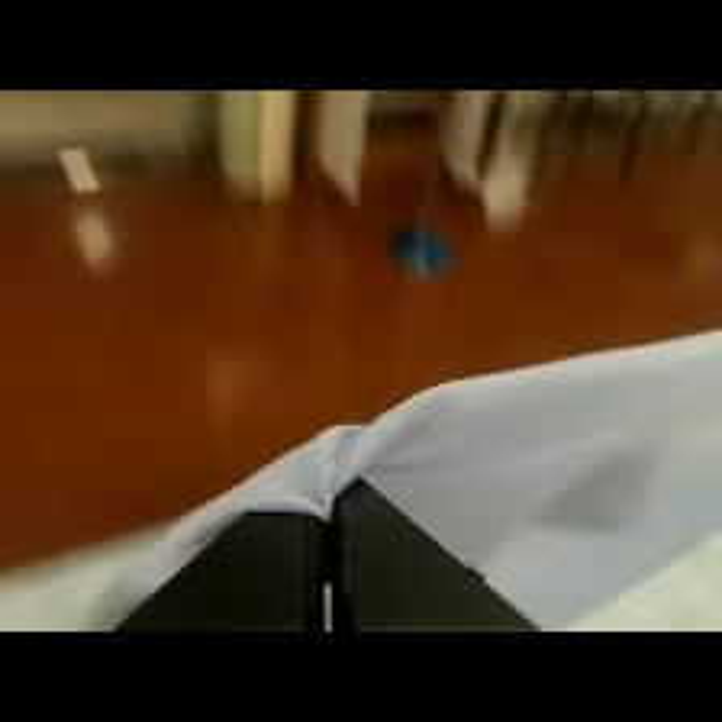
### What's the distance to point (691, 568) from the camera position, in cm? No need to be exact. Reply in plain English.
The range from the camera to point (691, 568) is 90cm.

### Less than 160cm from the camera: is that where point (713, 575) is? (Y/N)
Y.

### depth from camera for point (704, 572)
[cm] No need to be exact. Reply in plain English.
The depth of point (704, 572) is 90cm.

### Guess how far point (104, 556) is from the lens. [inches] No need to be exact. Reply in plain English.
The range from the camera to point (104, 556) is 32in.

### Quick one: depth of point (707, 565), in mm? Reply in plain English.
From the lens, point (707, 565) is about 904mm away.

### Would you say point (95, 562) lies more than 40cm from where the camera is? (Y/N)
Y.

